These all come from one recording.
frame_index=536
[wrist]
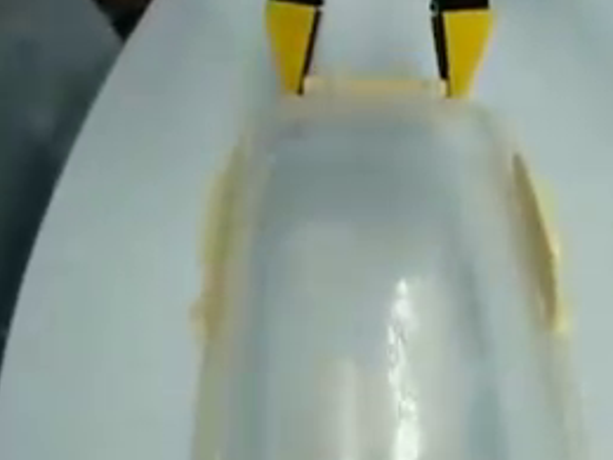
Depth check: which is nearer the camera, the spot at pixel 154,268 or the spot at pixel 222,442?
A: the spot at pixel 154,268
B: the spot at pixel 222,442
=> B: the spot at pixel 222,442
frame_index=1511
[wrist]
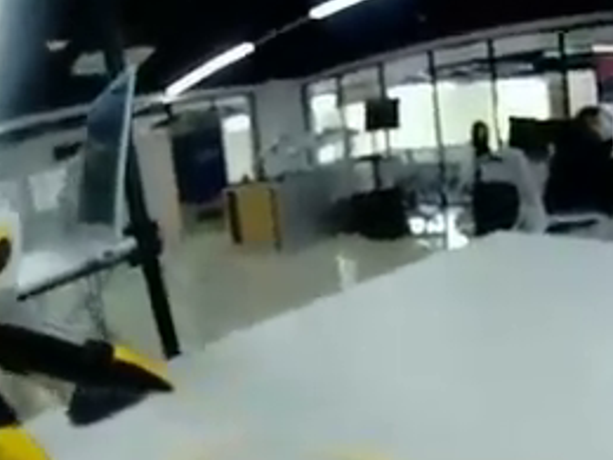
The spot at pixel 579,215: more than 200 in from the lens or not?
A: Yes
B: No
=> B: No
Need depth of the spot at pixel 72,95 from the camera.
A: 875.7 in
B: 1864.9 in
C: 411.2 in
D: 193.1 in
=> D: 193.1 in
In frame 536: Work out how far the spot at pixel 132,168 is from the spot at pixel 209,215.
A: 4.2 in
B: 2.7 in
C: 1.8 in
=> B: 2.7 in
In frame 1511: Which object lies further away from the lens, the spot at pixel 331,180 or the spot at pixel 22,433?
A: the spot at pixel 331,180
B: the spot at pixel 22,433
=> A: the spot at pixel 331,180
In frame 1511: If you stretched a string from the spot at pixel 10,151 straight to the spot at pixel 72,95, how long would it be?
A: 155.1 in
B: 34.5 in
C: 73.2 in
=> B: 34.5 in
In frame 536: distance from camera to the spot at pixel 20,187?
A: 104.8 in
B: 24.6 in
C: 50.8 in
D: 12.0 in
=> D: 12.0 in
